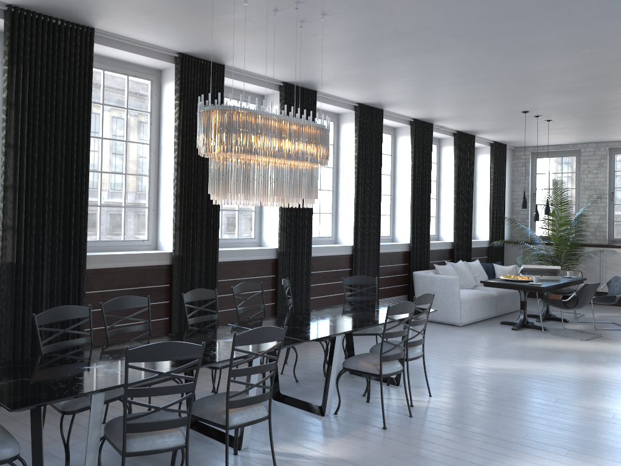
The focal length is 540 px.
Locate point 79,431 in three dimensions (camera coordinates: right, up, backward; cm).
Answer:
(-170, -161, -395)

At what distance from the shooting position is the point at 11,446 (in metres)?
2.69

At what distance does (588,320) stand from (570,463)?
604 centimetres

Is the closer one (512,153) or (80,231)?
(80,231)

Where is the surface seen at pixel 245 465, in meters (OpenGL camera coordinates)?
(-0.41, -1.63, -3.45)

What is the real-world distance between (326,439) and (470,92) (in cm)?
499

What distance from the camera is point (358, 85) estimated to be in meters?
6.86

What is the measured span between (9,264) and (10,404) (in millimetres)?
2291

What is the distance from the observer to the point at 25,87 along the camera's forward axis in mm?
4519

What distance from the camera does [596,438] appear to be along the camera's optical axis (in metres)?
4.00

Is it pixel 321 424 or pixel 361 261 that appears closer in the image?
pixel 321 424

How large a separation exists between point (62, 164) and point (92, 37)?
121cm

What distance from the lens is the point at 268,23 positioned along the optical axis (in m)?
4.76

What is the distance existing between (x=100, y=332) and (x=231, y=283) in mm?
1622

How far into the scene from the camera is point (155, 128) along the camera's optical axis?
5904 mm

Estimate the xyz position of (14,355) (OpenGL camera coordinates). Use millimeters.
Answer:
(-2471, -1206, -4491)

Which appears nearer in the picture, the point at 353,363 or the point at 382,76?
the point at 353,363

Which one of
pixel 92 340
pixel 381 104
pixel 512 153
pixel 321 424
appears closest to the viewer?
pixel 92 340

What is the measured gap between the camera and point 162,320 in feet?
18.3

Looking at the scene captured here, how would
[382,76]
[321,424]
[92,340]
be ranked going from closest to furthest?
[92,340] < [321,424] < [382,76]

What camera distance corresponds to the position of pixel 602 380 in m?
5.48

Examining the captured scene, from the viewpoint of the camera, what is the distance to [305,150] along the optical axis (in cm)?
437

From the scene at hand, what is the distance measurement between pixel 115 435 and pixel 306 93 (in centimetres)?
512
